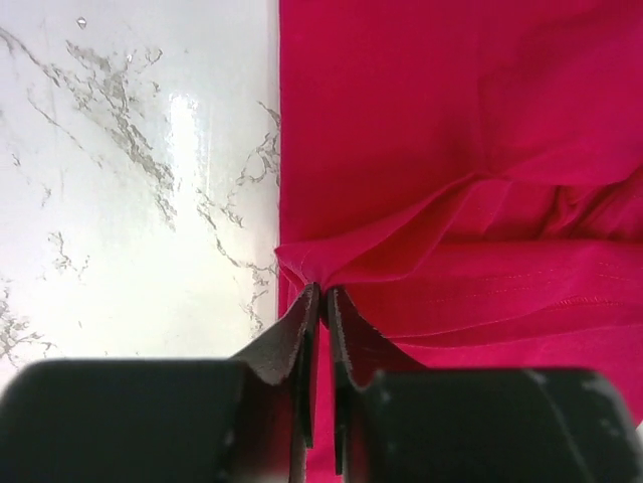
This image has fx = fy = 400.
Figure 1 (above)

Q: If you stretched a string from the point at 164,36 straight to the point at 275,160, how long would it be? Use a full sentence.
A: The point at 164,36 and the point at 275,160 sit about 6.2 cm from each other.
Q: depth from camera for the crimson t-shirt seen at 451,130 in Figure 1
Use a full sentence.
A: The depth of the crimson t-shirt seen at 451,130 in Figure 1 is 17.3 cm.
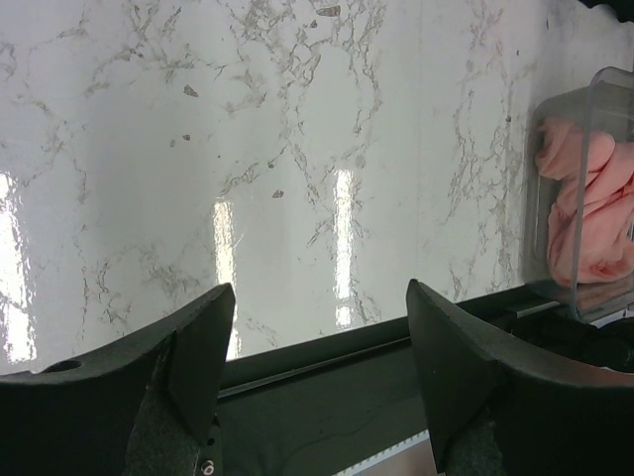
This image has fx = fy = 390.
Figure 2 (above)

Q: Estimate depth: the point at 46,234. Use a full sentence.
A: The estimated depth of the point at 46,234 from the camera is 25.0 cm.
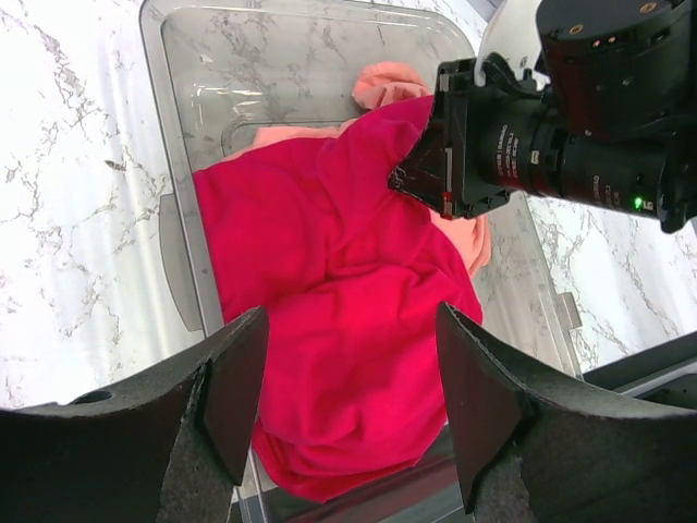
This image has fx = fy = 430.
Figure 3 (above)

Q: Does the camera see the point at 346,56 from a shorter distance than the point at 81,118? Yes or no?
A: no
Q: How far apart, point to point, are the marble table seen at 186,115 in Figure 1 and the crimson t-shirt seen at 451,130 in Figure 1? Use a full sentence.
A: Taking depth into account, the marble table seen at 186,115 in Figure 1 and the crimson t-shirt seen at 451,130 in Figure 1 are 11.3 cm apart.
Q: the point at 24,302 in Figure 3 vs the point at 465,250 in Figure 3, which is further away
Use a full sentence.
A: Comparing how far the point at 24,302 in Figure 3 and the point at 465,250 in Figure 3 are from the camera, the farther is the point at 465,250 in Figure 3.
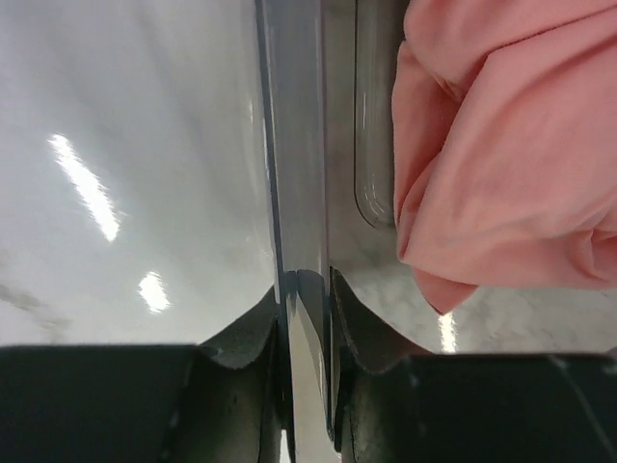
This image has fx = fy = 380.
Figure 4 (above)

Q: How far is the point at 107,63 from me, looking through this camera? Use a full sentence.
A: From the lens, the point at 107,63 is about 13.2 cm away.
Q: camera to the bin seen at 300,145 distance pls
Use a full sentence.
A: The depth of the bin seen at 300,145 is 16.5 cm.
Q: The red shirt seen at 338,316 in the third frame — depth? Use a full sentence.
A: In camera coordinates, the red shirt seen at 338,316 in the third frame has a depth of 34.0 cm.
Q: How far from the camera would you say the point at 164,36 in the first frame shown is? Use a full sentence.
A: Seen from the camera, the point at 164,36 in the first frame shown lies at a depth of 14.6 cm.
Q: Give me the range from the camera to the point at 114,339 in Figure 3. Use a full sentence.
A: The z-distance from the camera to the point at 114,339 in Figure 3 is 31.9 cm.
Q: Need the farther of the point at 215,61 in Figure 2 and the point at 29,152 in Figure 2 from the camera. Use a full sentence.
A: Of the point at 215,61 in Figure 2 and the point at 29,152 in Figure 2, the more remote from the camera is the point at 215,61 in Figure 2.
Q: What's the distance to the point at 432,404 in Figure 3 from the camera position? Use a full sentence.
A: The depth of the point at 432,404 in Figure 3 is 34.4 cm.
